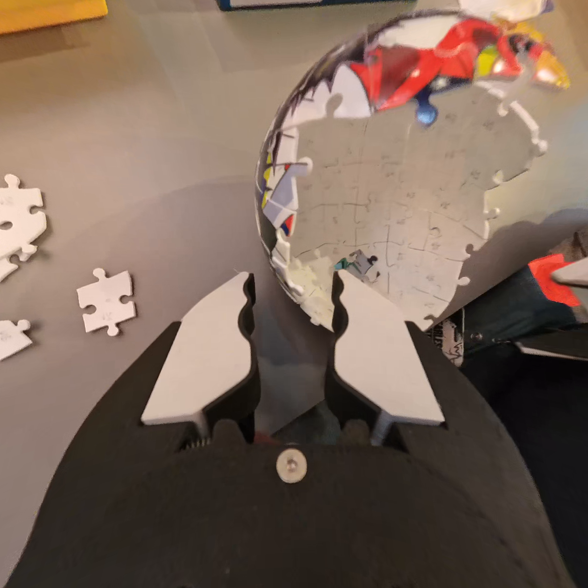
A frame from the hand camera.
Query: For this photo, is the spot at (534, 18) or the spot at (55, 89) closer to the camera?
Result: The spot at (55, 89)
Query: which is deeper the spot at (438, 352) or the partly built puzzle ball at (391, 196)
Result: The partly built puzzle ball at (391, 196)
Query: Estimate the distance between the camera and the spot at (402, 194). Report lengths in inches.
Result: 5.0in
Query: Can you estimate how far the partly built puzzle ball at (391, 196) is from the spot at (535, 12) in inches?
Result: 15.0in
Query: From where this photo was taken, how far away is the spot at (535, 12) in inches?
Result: 11.0in
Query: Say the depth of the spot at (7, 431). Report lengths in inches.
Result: 5.2in
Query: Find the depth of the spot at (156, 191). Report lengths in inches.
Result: 6.3in
